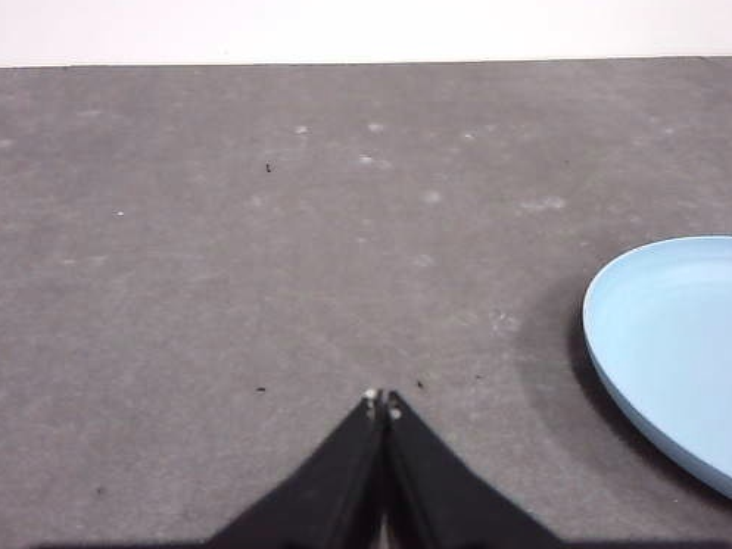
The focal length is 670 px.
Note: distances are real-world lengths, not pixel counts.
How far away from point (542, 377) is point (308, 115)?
1.230 ft

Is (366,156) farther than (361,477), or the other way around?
(366,156)

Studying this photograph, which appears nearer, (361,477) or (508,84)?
(361,477)

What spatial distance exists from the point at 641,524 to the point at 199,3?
0.65m

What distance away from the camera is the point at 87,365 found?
0.32 metres

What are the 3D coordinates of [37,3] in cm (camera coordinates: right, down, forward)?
(-33.2, -27.4, 69.1)

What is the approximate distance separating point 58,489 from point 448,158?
373mm

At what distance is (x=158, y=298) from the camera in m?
0.36

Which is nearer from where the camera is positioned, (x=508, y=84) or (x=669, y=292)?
(x=669, y=292)

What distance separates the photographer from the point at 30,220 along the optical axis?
0.43m

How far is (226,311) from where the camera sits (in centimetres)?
35.3

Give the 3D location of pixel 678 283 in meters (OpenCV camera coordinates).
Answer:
(0.171, 0.005, 0.363)

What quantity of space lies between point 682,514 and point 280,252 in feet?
0.83

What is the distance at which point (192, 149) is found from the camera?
53.4 centimetres

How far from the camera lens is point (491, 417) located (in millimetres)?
290

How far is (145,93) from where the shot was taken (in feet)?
2.13

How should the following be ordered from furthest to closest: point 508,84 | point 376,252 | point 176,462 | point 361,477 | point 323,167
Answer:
point 508,84
point 323,167
point 376,252
point 176,462
point 361,477

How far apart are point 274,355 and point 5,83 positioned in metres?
0.52

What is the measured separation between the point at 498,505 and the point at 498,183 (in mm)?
426

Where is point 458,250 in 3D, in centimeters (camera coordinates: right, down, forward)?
(5.7, -1.4, 40.9)

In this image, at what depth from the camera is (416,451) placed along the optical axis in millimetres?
102

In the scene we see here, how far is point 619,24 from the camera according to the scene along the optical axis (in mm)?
759

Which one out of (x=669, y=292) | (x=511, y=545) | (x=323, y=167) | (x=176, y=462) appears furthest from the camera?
(x=323, y=167)
